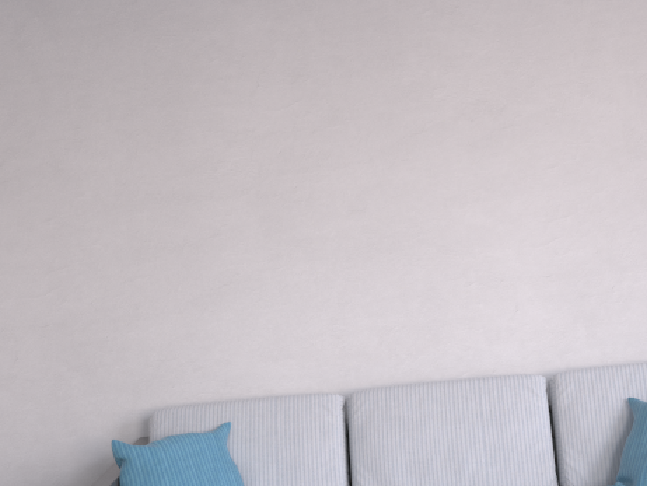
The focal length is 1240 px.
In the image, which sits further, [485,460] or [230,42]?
[230,42]

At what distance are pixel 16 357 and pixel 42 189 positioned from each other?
60cm

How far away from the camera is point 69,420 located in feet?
14.6

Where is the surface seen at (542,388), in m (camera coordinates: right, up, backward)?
(0.72, -0.48, -4.03)

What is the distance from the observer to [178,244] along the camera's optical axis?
437 centimetres

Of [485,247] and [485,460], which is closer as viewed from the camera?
[485,460]

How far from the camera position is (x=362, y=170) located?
428 cm

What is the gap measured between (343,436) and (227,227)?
833 millimetres

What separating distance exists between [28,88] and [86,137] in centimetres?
27

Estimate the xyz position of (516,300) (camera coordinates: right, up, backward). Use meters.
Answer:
(0.66, -0.20, -4.22)

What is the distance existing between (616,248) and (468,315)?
1.82ft

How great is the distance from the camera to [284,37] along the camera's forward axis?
429 cm

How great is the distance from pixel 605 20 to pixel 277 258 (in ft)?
4.54

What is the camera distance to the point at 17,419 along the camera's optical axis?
448 centimetres

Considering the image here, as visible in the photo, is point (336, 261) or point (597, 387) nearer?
point (597, 387)

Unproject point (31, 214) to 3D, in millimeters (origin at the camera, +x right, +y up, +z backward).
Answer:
(-1024, 100, -4441)

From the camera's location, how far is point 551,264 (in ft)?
13.8

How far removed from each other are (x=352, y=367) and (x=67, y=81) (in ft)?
4.62

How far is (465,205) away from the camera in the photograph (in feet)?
13.9

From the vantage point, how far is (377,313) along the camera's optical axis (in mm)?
4290

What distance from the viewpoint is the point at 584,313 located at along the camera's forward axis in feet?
13.8
